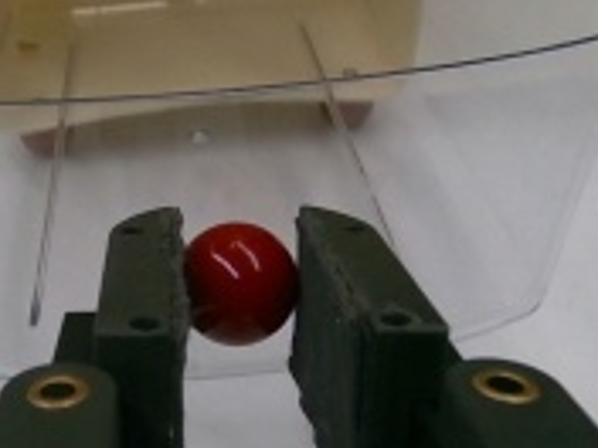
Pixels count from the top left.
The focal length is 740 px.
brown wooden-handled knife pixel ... no brown wooden-handled knife in view
